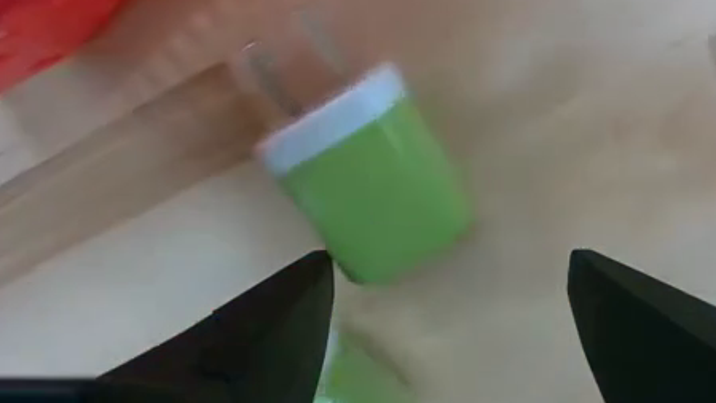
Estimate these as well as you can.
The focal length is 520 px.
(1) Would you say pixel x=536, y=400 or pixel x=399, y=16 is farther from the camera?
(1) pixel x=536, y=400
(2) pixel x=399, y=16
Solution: 1
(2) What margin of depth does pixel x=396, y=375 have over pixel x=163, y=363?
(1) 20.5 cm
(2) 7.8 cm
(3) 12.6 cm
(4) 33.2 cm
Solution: 2
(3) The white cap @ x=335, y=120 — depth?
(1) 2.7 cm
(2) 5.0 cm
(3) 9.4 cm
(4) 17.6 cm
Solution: 3
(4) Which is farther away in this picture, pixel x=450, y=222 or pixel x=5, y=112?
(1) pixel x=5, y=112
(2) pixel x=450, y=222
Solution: 1
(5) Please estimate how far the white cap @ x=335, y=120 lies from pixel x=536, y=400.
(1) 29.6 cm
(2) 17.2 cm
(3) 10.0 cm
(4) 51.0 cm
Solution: 3
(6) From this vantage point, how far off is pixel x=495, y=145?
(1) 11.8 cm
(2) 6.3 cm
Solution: 1
